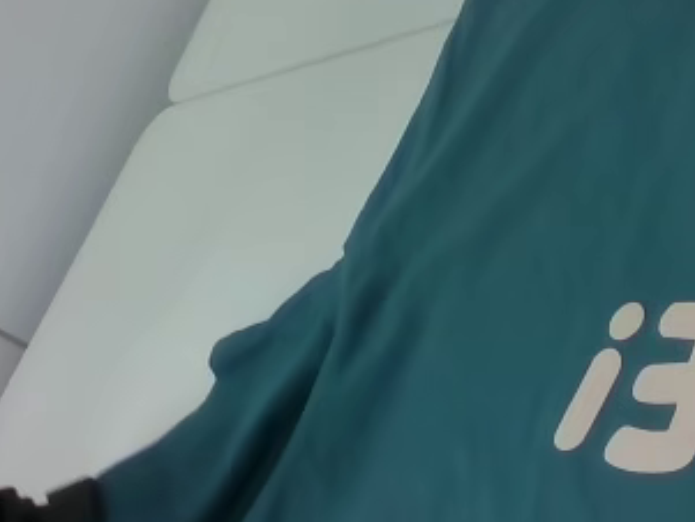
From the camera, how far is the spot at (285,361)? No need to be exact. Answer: 57 cm
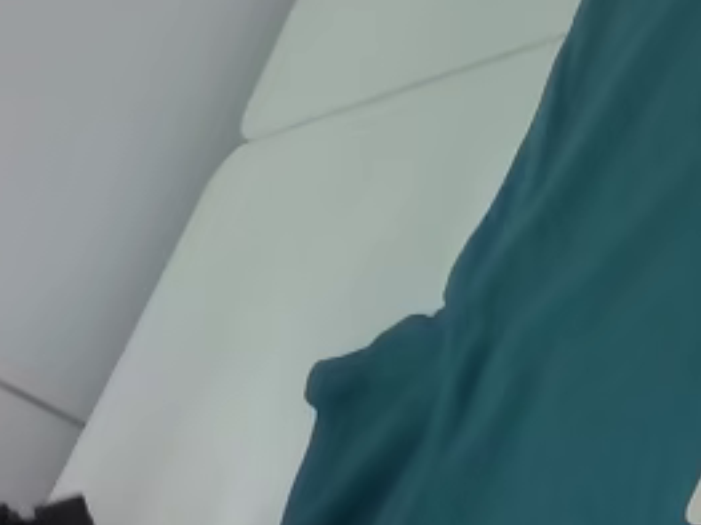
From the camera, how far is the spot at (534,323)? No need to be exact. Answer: 53 cm
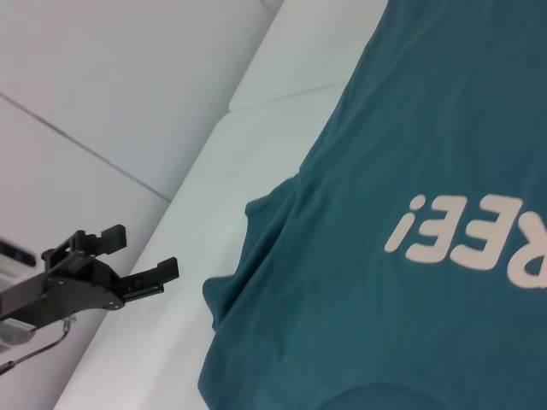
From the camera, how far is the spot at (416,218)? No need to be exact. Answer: 39 cm
